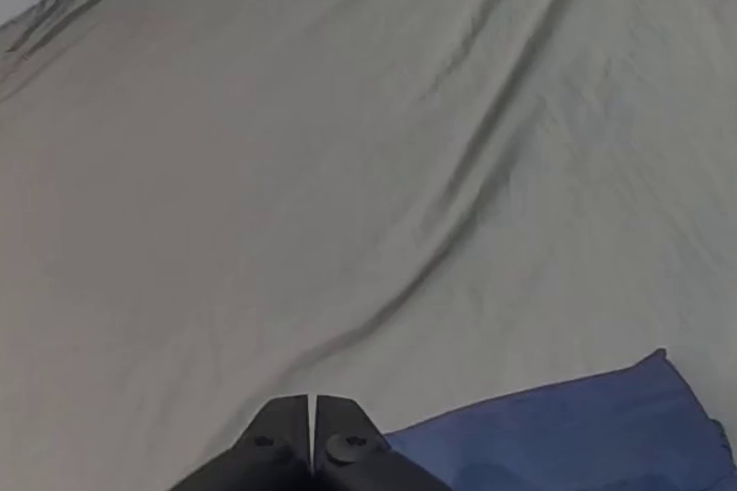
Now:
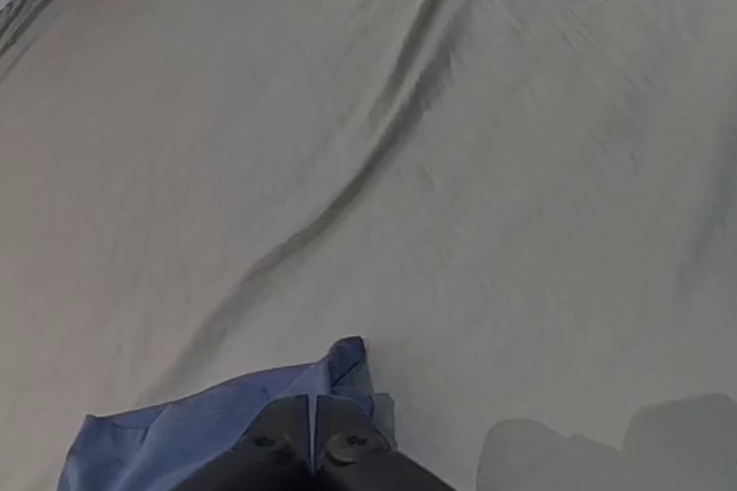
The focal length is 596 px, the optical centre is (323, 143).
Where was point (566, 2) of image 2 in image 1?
[629, 139]
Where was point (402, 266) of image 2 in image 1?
[447, 383]
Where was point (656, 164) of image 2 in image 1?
[699, 322]
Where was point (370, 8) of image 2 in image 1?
[431, 103]
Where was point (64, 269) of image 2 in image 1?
[84, 311]
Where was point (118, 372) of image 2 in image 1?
[138, 434]
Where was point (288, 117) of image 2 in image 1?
[339, 203]
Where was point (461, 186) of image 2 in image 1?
[512, 312]
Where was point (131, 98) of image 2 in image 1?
[170, 141]
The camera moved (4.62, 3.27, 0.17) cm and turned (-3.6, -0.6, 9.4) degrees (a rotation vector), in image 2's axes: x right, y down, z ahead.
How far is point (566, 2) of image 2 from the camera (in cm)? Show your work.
Same point in image 1: (629, 139)
Lens distortion: too large to triangulate
Depth by eye ≈ 36.6 cm
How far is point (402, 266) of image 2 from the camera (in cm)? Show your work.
Same point in image 1: (447, 383)
Lens distortion: too large to triangulate
Depth by eye ≈ 30.0 cm
